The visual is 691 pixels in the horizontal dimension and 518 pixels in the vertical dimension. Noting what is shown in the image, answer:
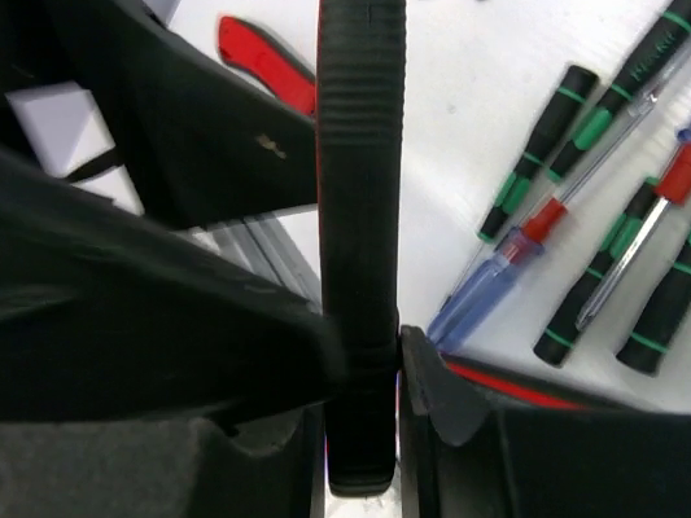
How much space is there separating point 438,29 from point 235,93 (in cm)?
20.9

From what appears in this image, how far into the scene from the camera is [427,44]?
0.316 metres

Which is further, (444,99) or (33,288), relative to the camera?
(444,99)

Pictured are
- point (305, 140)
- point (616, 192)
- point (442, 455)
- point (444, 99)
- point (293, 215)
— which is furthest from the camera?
point (293, 215)

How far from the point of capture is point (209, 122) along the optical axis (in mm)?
153

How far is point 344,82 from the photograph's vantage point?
0.298 ft

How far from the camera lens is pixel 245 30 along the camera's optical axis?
1.359 feet

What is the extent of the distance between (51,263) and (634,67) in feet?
0.813

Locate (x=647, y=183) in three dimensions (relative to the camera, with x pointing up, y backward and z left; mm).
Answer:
(34, -221, -136)

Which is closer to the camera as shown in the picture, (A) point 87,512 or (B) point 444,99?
(A) point 87,512

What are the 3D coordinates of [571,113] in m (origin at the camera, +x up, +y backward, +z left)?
(0.071, -0.243, -0.110)

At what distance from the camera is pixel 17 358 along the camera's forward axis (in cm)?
7.0

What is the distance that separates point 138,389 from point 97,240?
0.022 m

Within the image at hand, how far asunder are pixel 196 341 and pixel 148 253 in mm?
13

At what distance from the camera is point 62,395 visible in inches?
2.84

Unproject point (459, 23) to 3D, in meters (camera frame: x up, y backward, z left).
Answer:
(0.141, -0.302, -0.069)

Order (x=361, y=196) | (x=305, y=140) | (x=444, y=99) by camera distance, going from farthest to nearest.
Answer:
(x=444, y=99)
(x=305, y=140)
(x=361, y=196)

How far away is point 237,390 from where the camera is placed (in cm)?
7.3

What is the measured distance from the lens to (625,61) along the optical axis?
22.8cm

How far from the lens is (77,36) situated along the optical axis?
148mm

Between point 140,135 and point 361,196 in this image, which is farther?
point 140,135

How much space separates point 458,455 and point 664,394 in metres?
0.210

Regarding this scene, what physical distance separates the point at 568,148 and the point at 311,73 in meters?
0.209
